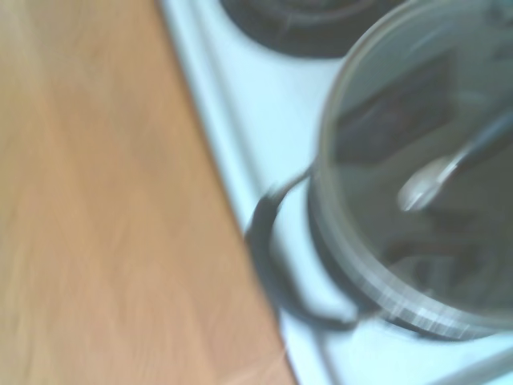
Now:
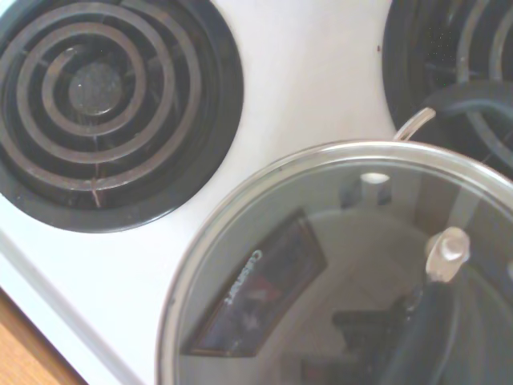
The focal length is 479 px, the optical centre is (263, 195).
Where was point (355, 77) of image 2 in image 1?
out of view
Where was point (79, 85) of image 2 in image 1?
out of view
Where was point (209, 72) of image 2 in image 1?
out of view
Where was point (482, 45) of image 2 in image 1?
out of view
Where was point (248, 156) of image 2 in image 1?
hidden
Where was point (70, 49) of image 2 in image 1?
out of view
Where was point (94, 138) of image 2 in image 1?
out of view
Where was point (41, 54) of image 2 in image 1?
out of view
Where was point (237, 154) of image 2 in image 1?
hidden
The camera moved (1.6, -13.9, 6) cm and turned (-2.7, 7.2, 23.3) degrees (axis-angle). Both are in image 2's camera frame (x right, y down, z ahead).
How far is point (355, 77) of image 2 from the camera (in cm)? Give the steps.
In image 1: out of view, so can't triangulate
Depth by eye ≈ 33.7 cm
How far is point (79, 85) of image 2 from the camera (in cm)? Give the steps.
In image 1: out of view, so can't triangulate
Depth by eye ≈ 33.9 cm
